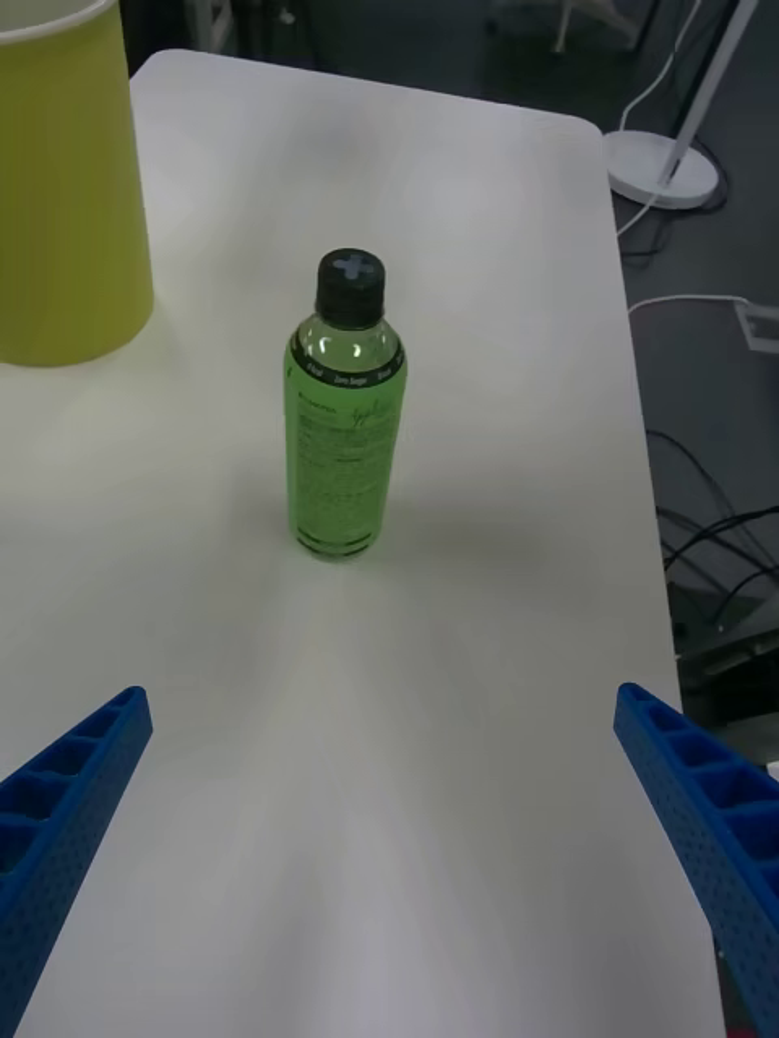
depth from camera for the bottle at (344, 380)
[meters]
Estimated at 0.30 m.

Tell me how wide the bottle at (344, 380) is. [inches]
2 in wide.

